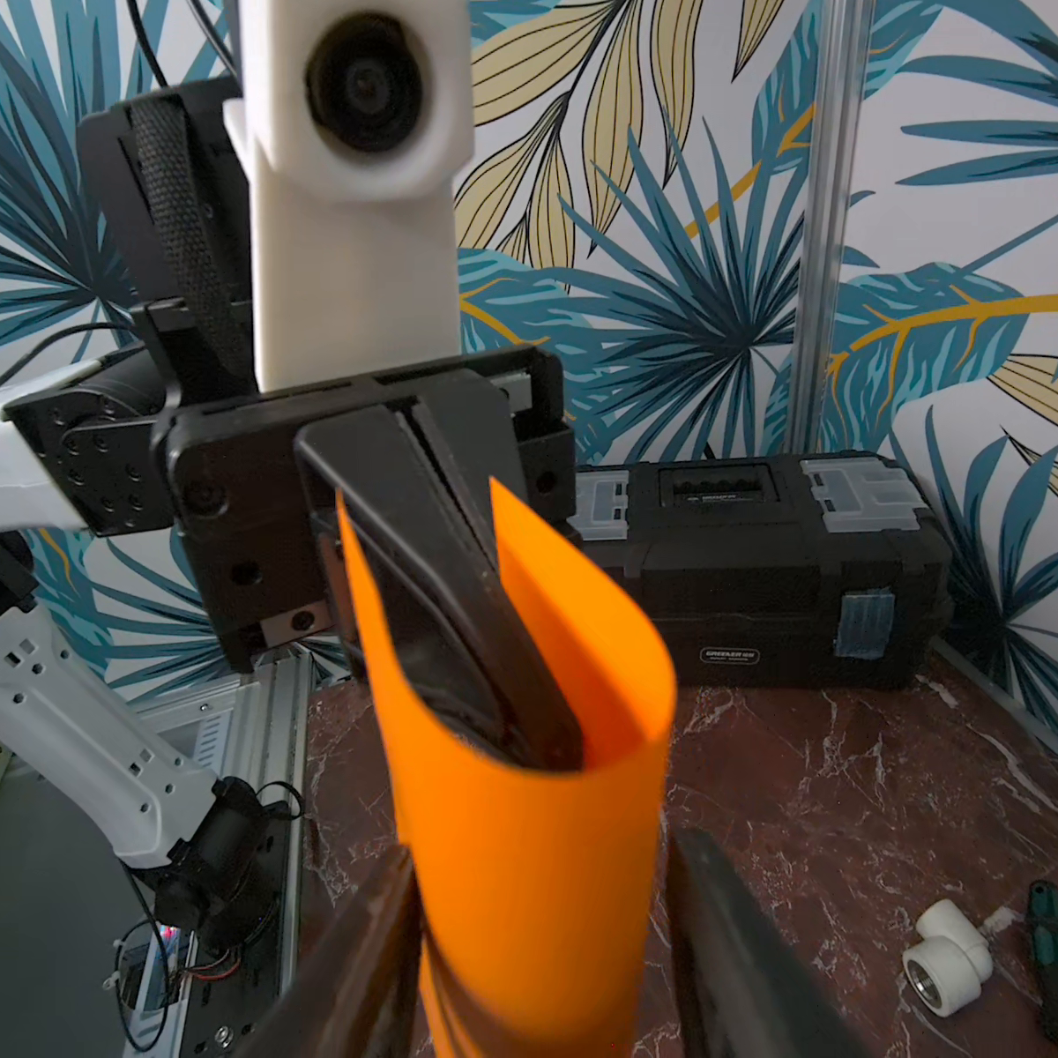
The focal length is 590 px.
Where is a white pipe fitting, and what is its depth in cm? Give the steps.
Position in the image: (945, 964)
Edge pixels: (913, 988), (977, 930)
Span in the image = √((977 − 913)² + (988 − 930)²) = 86 px
Actual span ≈ 6.1 cm
Depth = focal length × actual span ÷ span in the image = 590 × 6.1 ÷ 86 = 41.8 cm
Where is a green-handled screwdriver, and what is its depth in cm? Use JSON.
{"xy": [1045, 912], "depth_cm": 43.8}
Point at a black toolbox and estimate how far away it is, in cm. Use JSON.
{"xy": [780, 560], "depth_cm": 56.8}
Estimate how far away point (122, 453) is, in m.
0.217
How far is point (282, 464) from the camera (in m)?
0.126
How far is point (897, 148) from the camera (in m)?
0.605
